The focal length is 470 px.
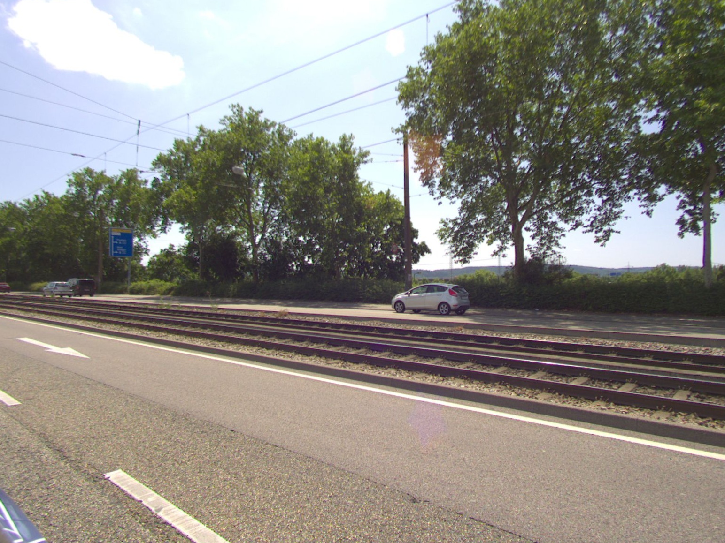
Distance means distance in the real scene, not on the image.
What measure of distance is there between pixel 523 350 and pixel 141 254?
69371 mm

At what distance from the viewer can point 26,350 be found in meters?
10.6

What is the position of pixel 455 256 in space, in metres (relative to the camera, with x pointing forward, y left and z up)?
(29.69, -5.95, 0.92)

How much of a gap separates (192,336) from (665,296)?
799 inches

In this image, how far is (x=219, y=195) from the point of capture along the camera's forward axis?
37.6 m

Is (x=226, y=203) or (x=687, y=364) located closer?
(x=687, y=364)

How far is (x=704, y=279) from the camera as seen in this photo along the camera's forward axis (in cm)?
2156

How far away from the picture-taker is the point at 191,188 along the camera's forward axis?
40.5m

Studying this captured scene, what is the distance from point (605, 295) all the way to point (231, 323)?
17.6m

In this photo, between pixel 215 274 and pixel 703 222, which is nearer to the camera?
pixel 703 222

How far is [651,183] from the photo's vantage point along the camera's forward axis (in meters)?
23.9

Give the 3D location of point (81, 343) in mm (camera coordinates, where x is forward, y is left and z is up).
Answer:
(11595, 6883, -1716)

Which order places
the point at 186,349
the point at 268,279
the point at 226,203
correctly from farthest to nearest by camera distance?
the point at 268,279 → the point at 226,203 → the point at 186,349

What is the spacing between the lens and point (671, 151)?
2079 centimetres

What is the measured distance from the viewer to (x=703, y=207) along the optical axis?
21326mm

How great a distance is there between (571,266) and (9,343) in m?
25.3

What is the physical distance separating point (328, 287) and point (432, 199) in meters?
10.6

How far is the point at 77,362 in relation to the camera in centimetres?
874

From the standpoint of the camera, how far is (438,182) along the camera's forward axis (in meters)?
30.4

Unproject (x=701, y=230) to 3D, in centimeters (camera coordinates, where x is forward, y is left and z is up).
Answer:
(2420, -1774, 211)

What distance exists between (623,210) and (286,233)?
28.4m

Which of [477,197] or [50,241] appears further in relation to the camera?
[50,241]

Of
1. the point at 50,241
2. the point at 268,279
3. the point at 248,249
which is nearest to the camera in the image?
the point at 268,279
